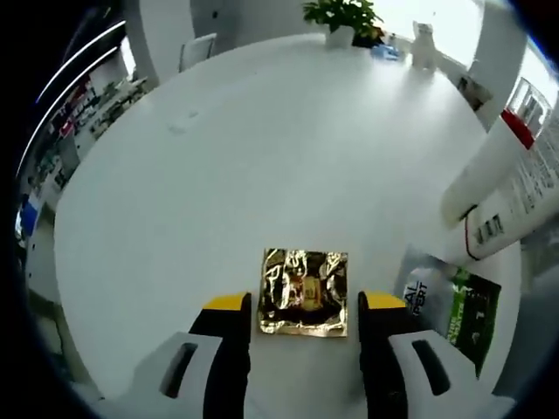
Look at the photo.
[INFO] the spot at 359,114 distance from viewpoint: 22.8 cm
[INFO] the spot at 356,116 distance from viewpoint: 22.5 cm
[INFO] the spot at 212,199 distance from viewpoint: 16.2 cm
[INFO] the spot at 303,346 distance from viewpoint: 10.3 cm
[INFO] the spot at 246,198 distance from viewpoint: 16.1 cm
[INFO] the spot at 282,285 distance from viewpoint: 12.1 cm
